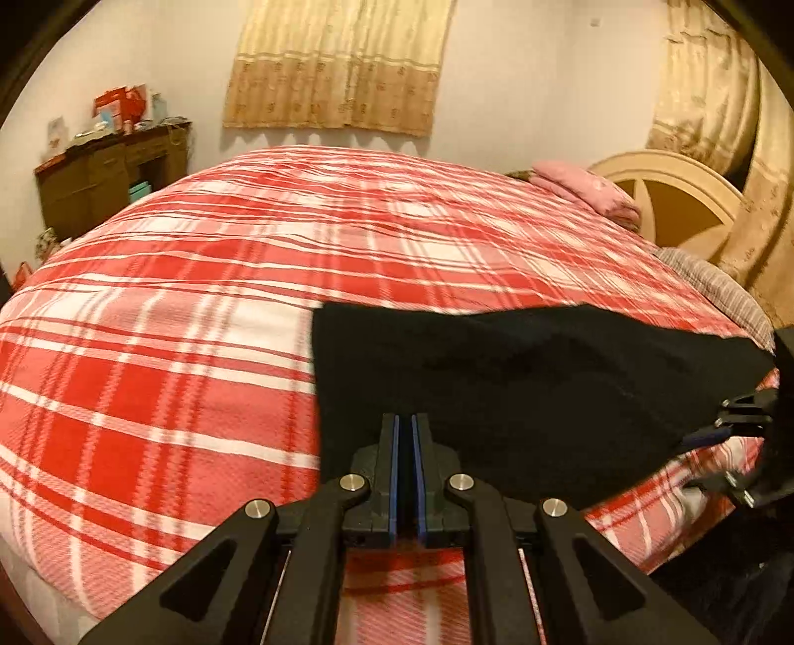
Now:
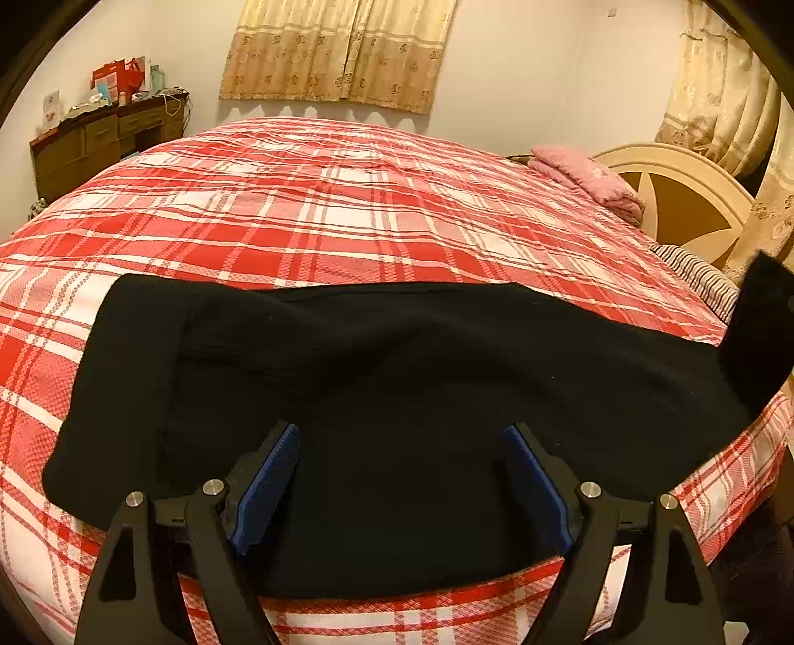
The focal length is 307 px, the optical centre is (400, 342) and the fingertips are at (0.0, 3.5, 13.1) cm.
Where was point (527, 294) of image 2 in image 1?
[597, 311]
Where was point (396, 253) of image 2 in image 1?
[499, 284]
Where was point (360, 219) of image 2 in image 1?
[453, 253]
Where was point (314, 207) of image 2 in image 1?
[410, 242]
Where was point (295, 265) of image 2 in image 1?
[438, 295]
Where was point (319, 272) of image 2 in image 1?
[458, 300]
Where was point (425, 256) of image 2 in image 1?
[518, 285]
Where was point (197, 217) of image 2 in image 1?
[314, 248]
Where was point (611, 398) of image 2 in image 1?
[657, 377]
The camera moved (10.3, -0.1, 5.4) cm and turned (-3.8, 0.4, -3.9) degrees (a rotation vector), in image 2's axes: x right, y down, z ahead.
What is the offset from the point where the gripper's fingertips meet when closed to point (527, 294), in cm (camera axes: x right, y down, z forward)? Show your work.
In image 1: (597, 311)
Lens distortion: too large to triangulate
Depth ≈ 19.0 cm
Right of the camera ≈ 8.5 cm
Down from the camera ≈ -3.2 cm
From the fingertips = (right, down, depth) - fingertips = (8.5, -3.2, 19.0) - (0.0, 3.5, 13.1) = (8.5, -6.7, 5.9) cm
Would closing now pinch that exact spot? no
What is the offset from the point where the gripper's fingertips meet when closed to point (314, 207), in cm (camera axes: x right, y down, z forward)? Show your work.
In image 1: (410, 242)
Lens distortion: too large to triangulate
Depth ≈ 26.9 cm
Right of the camera ≈ -8.3 cm
Down from the camera ≈ -13.1 cm
From the fingertips = (right, down, depth) - fingertips = (-8.3, -13.1, 26.9) - (0.0, 3.5, 13.1) = (-8.3, -16.6, 13.8) cm
Would closing now pinch that exact spot? no
